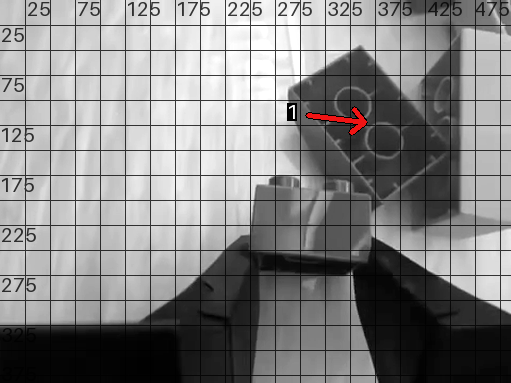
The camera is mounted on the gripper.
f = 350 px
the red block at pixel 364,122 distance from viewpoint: 5 inches
